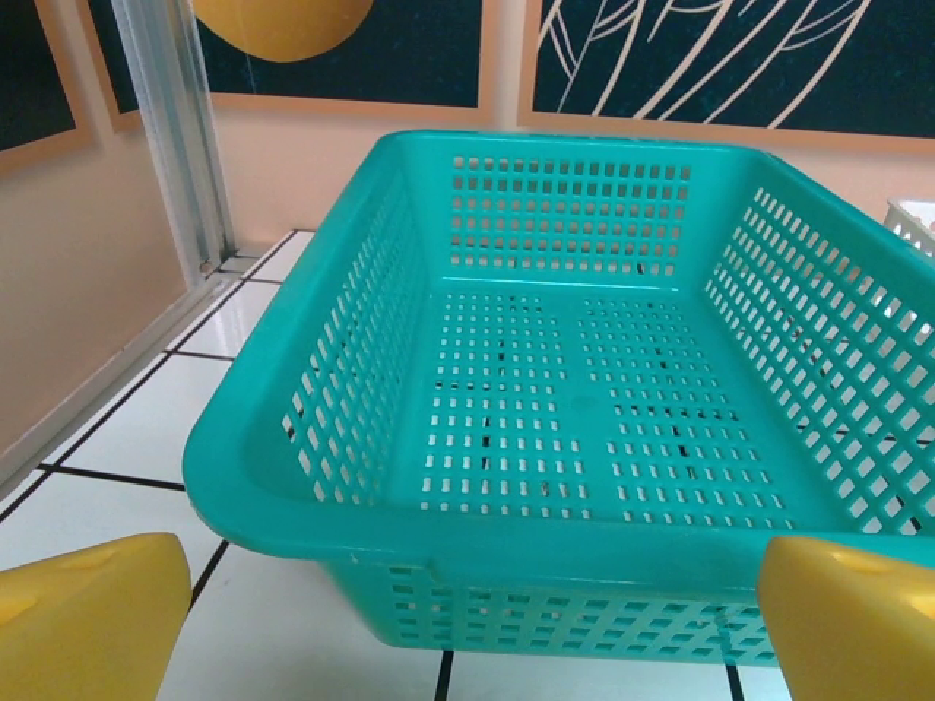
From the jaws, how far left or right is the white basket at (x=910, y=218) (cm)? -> From here, 28.7 centimeters to the right.
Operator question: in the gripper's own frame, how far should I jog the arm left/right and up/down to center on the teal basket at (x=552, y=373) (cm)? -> Move 4.9 centimeters to the right and 8.9 centimeters down.
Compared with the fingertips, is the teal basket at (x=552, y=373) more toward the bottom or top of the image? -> The teal basket at (x=552, y=373) is nearer the top of the image than the fingertips.
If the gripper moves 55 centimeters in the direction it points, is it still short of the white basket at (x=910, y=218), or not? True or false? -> False.
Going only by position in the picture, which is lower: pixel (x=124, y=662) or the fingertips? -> Pixel (x=124, y=662) is lower in the picture.
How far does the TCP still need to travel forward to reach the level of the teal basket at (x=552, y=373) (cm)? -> Roughly 23.1 centimeters ahead of the tips.
